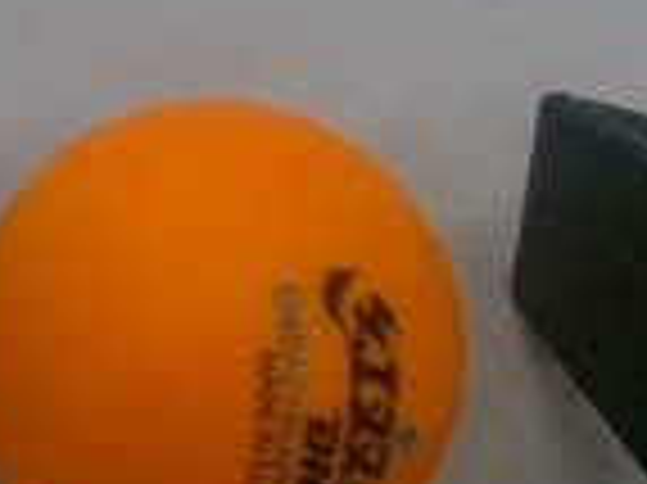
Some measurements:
point column 273, row 201 camera depth: 2.7 in
point column 355, row 237 z distance from camera: 2.8 in
farther from camera (point column 382, row 382 vs point column 499, row 192): point column 499, row 192
distance between point column 418, row 228 and point column 273, row 201: 0.5 in
point column 33, row 255 range from camera: 2.8 in
depth to point column 418, row 382: 2.8 in
